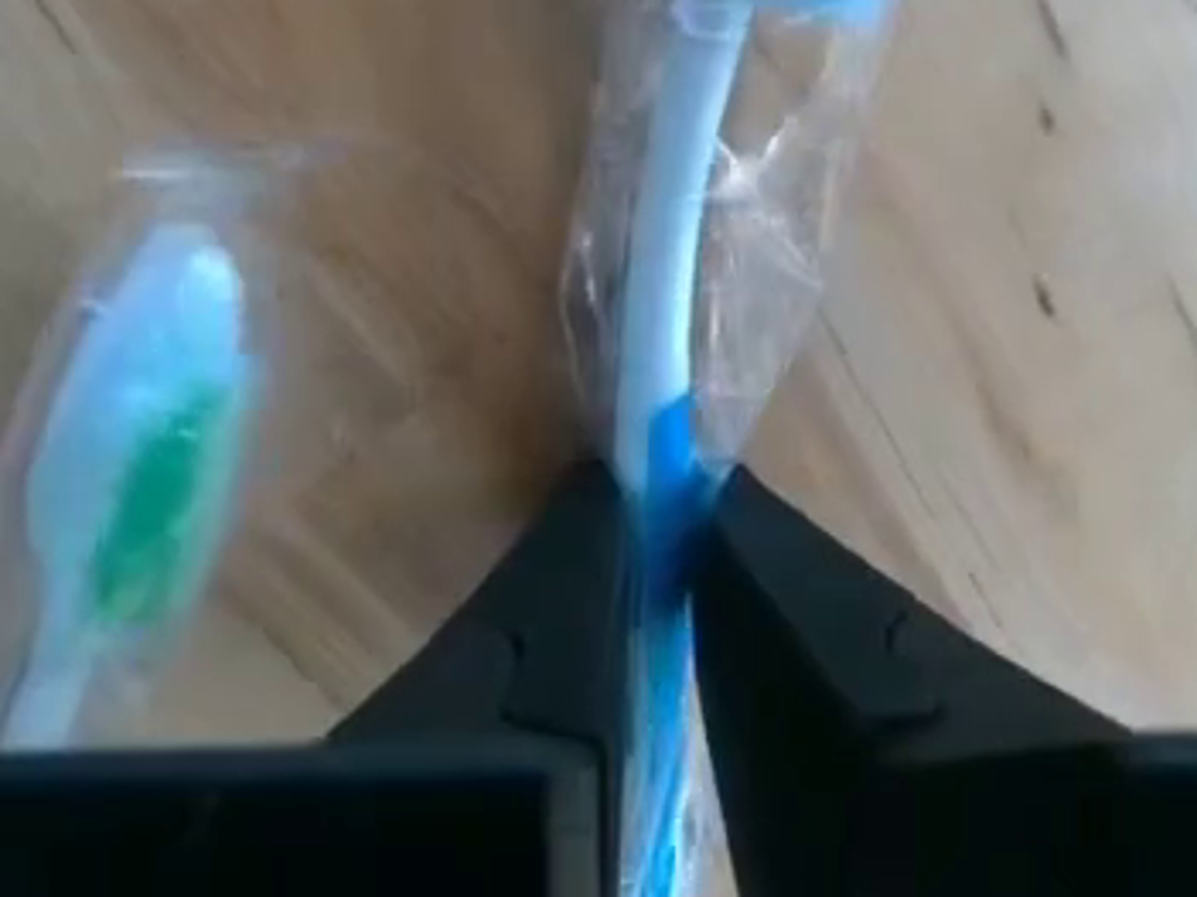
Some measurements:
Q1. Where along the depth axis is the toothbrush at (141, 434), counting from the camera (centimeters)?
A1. Looks like 8.9 cm.

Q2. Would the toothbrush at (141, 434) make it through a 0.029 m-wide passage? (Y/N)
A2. Y

